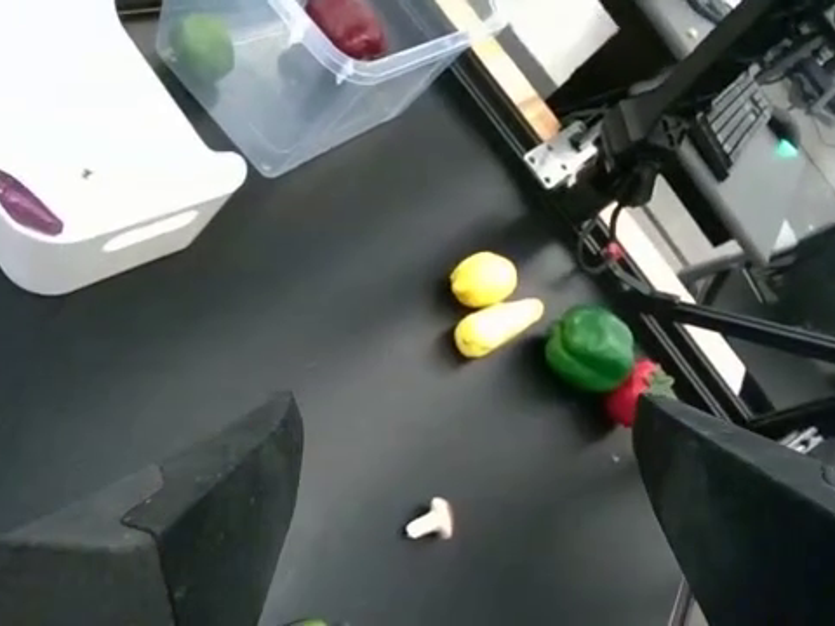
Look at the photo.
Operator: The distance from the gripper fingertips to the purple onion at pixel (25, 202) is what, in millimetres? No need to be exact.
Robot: The gap from the gripper tips to the purple onion at pixel (25, 202) is around 343 mm.
